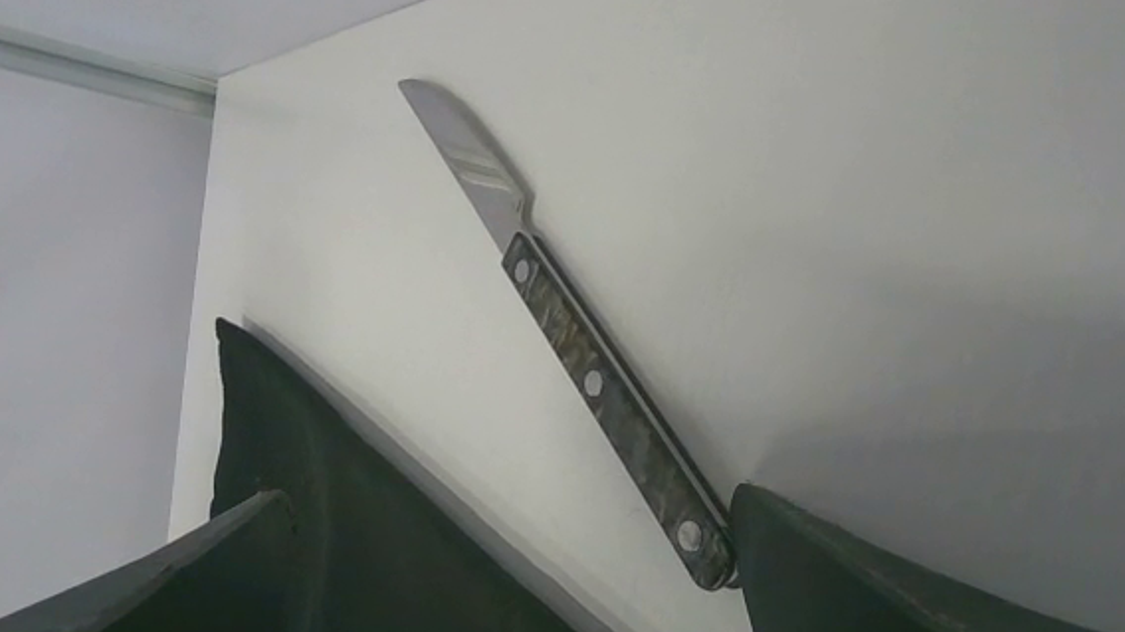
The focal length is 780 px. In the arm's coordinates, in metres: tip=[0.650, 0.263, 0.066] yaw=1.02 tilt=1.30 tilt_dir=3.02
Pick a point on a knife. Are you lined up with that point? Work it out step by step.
Knife: at (694, 518)
Going straight down, the gripper lands at: (656, 512)
Offset right in the picture ≈ 0.012 m
Offset up in the picture ≈ -0.002 m
Picture right, in the arm's axes = (cos(yaw), sin(yaw)) = (cos(1.02), sin(1.02)) = (0.523, 0.852)
Picture up, in the arm's axes = (-sin(yaw), cos(yaw)) = (-0.852, 0.523)
Move = offset right × picture right + offset up × picture up = 0.012 × (0.523, 0.852) + (-0.002) × (-0.852, 0.523) = (0.008, 0.009) m
Goal = tip + move = (0.650, 0.263) + (0.008, 0.009) = (0.658, 0.272) m
Distance to move = √(0.008² + 0.009²) = 0.012 m
Lined up (within 0.02 m)? 0.012 < 0.02, so yes
